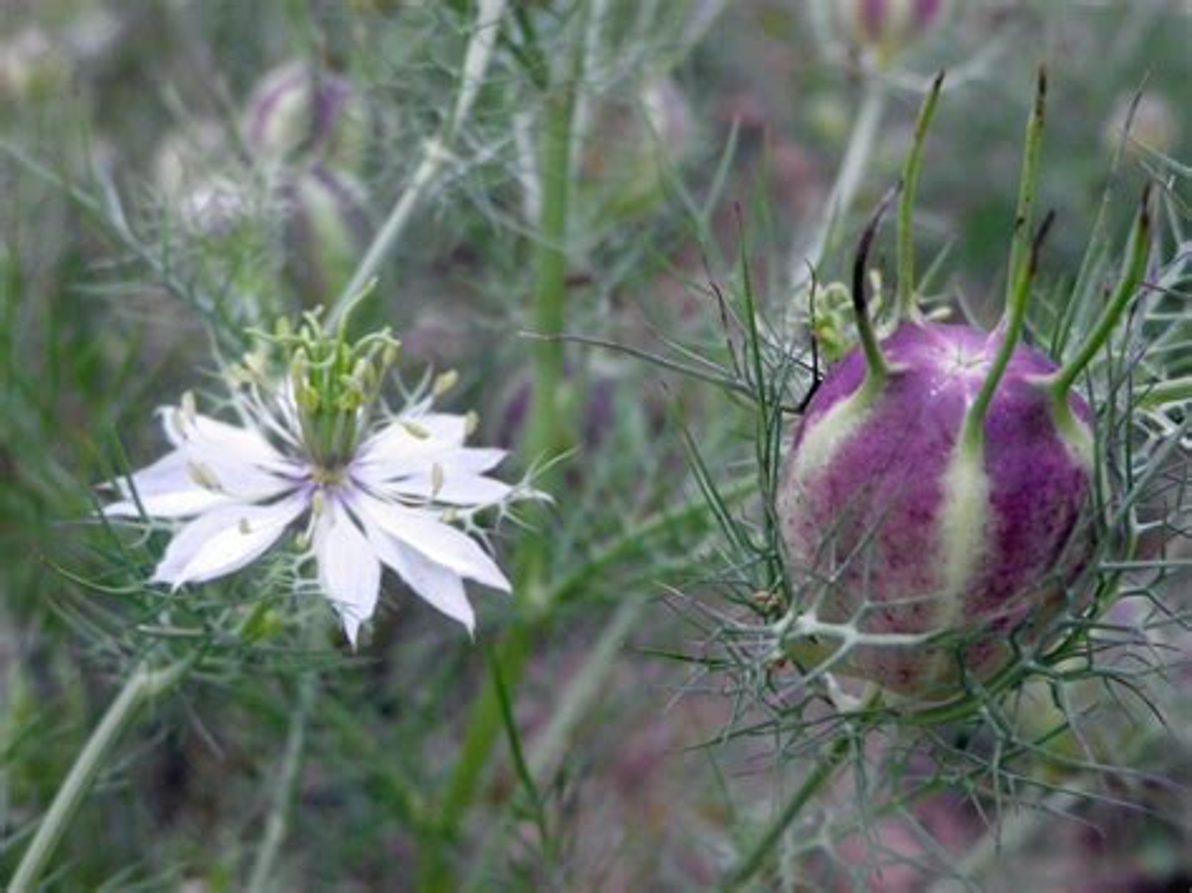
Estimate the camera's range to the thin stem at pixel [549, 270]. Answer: 28.1 centimetres
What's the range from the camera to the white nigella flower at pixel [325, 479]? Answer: 22.7 centimetres
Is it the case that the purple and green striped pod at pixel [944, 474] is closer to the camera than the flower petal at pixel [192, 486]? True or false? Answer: true
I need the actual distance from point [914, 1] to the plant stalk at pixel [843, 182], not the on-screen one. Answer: 2.5 centimetres
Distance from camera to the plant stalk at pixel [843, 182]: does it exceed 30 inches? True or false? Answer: false
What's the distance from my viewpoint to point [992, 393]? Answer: 18.6 centimetres
